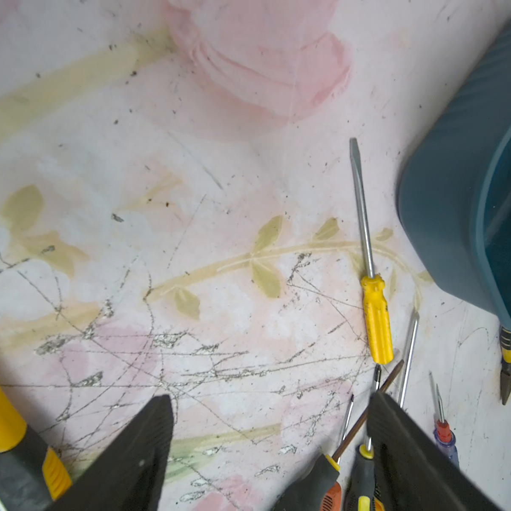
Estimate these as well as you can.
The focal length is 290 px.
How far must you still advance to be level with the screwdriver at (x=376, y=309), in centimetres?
10.8 cm more.
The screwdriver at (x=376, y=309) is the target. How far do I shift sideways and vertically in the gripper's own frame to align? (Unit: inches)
You'd move 3.1 in right and 1.8 in down.
